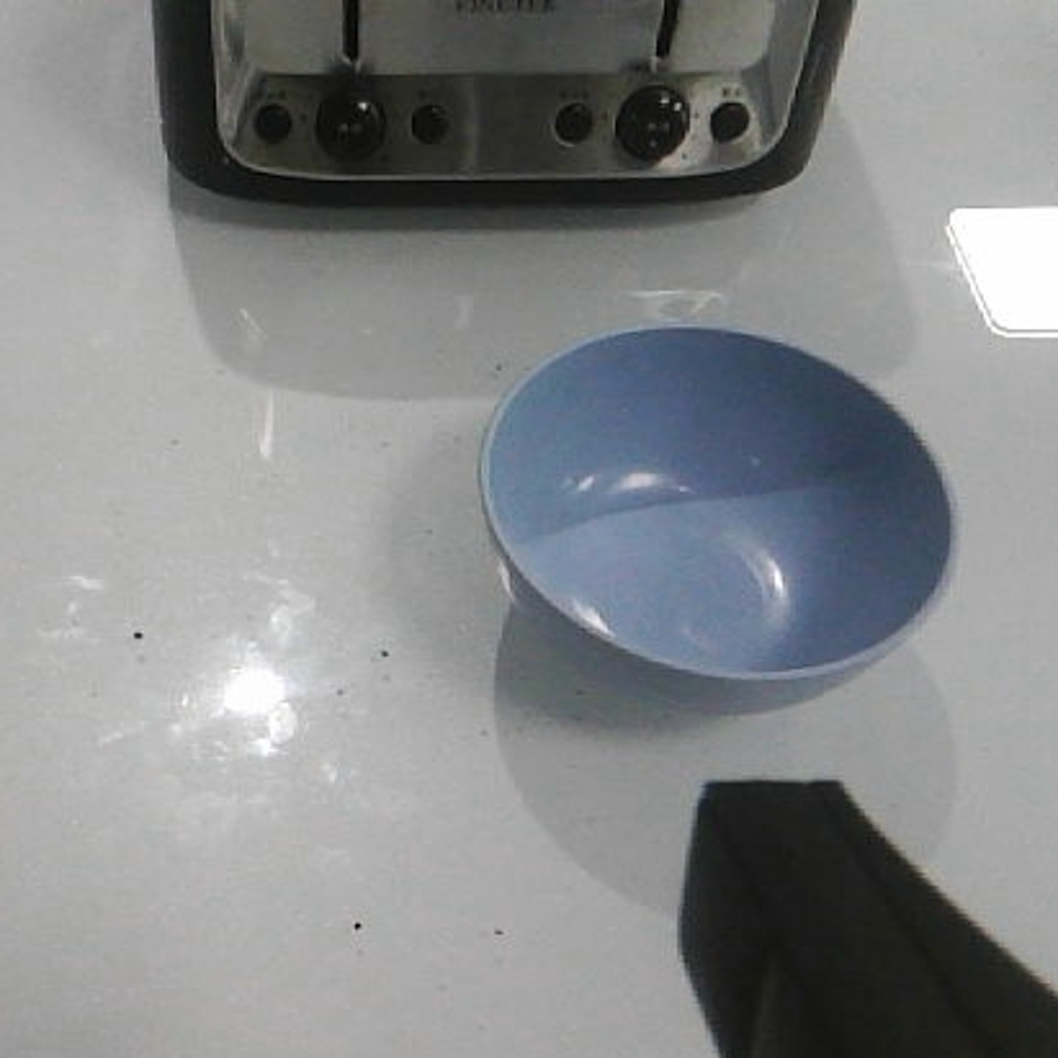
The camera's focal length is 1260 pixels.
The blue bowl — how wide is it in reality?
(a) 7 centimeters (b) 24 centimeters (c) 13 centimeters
c
